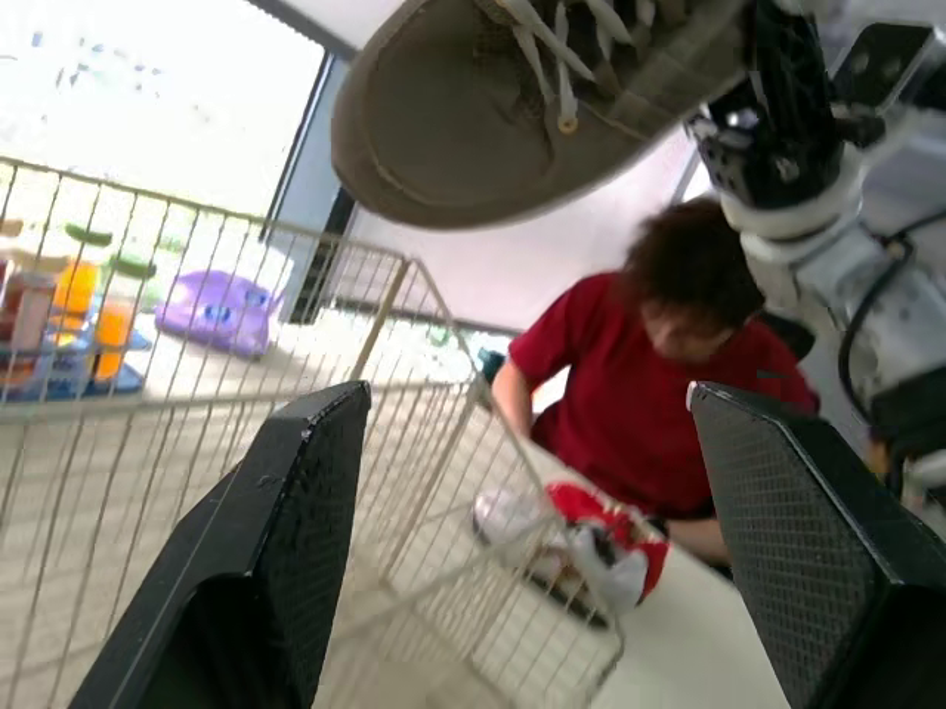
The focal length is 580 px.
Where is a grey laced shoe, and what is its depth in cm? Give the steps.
Pixel: (484, 111)
Opposite edges: (334, 114), (689, 114)
Apparent size = 689 - 334 = 355 px
Actual size ~ 14.2 cm
Distance from the camera = focal length * actual size / apparent size = 580 * 14.2 / 355 = 23.2 cm
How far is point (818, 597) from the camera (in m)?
0.067
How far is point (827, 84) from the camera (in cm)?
24.4
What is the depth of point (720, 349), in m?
0.936
